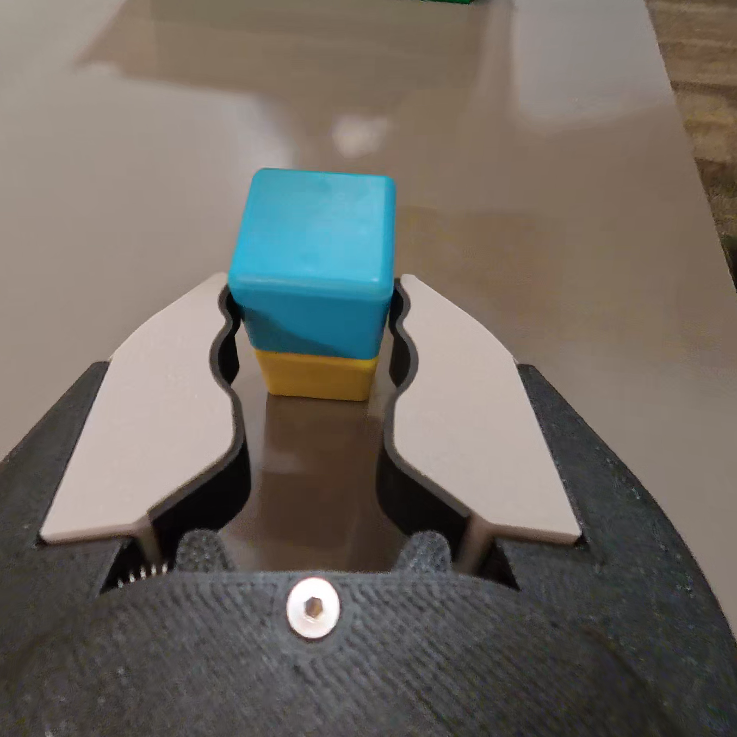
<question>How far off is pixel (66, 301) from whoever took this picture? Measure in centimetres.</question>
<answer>18.7 centimetres</answer>
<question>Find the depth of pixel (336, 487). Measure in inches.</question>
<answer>6.7 inches</answer>
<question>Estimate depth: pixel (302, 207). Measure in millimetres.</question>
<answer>113 millimetres</answer>
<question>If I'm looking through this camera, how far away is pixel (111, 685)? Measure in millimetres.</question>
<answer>46 millimetres</answer>
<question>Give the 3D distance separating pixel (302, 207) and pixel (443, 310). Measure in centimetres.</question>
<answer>4.6 centimetres</answer>
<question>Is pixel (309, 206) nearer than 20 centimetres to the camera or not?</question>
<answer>yes</answer>
